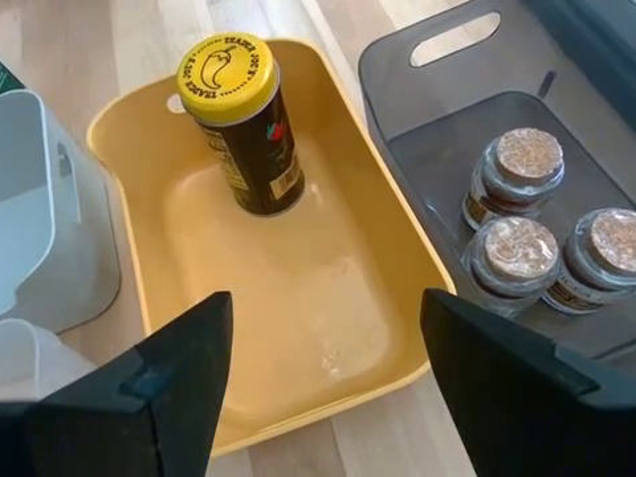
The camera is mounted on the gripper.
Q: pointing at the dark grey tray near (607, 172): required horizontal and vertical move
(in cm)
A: right by 19, then up by 0
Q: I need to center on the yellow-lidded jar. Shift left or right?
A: left
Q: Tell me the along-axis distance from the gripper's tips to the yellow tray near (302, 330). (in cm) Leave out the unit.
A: 12
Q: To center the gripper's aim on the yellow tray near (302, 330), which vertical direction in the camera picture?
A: down
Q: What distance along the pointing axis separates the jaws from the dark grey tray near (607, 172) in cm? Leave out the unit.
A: 17
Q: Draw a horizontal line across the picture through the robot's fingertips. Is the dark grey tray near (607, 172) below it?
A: no
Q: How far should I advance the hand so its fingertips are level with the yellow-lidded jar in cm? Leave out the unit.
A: 12
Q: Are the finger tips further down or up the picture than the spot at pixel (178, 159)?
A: down
